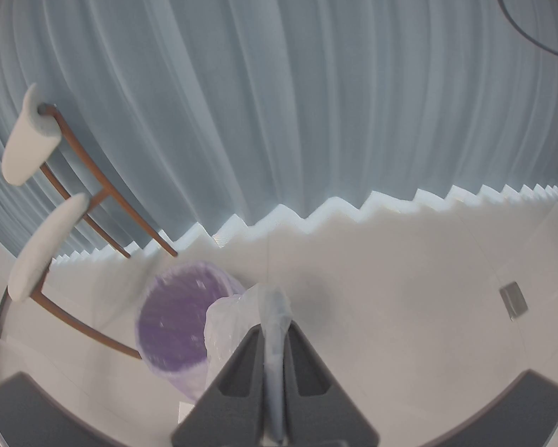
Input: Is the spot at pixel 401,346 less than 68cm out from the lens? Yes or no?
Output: Yes.
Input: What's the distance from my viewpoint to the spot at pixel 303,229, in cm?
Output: 66.9
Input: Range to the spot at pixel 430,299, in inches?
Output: 15.8
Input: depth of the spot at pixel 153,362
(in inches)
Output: 8.8
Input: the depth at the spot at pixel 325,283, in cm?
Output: 51.6
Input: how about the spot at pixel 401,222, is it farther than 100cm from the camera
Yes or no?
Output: No.
